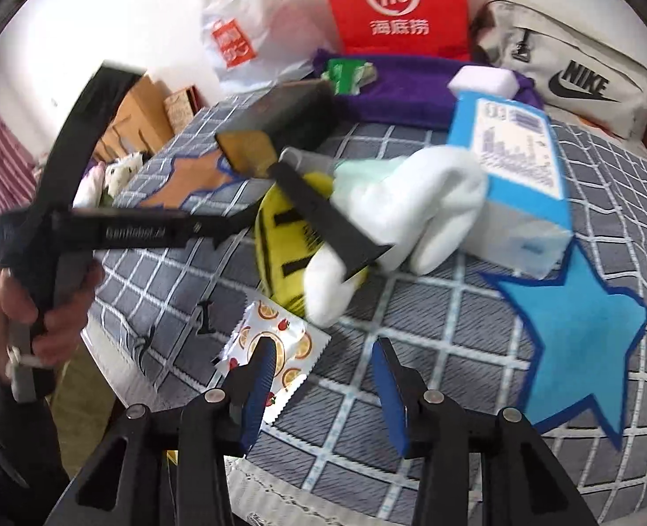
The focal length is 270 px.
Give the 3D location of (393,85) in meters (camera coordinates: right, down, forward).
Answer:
(0.104, -0.267, 0.337)

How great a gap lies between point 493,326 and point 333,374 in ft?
0.327

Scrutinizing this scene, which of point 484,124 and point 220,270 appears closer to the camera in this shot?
point 484,124

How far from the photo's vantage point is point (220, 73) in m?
0.443

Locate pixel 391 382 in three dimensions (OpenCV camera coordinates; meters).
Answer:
(0.023, 0.039, 0.082)

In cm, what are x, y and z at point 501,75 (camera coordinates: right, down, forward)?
(20.3, -21.8, 20.7)

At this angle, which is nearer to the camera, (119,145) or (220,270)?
(220,270)

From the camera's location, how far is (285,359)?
0.486 feet

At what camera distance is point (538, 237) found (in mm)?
119

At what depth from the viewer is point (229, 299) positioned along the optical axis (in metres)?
0.194

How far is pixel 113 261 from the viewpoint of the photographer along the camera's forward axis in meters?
0.268

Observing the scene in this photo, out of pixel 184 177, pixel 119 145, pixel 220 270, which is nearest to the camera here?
pixel 220 270

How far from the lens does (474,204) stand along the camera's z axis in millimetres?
127

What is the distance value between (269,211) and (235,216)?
0.047 metres

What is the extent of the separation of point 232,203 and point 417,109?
216mm

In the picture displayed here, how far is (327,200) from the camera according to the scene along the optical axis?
0.180 m

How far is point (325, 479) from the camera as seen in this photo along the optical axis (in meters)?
0.111

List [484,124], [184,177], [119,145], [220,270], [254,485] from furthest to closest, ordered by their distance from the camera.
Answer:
[119,145] > [184,177] > [220,270] > [484,124] > [254,485]

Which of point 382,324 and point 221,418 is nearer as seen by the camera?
point 221,418

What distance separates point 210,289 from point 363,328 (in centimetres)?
12.3

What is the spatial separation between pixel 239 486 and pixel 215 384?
7.0 cm

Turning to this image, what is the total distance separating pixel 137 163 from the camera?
3.065 feet

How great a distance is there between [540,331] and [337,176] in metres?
0.176
